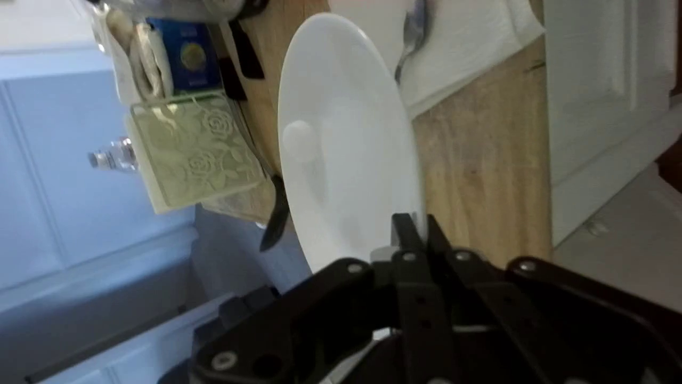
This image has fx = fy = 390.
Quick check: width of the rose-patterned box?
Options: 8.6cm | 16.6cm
16.6cm

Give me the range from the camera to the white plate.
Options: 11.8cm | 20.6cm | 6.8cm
20.6cm

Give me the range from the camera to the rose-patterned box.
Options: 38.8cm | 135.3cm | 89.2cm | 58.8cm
58.8cm

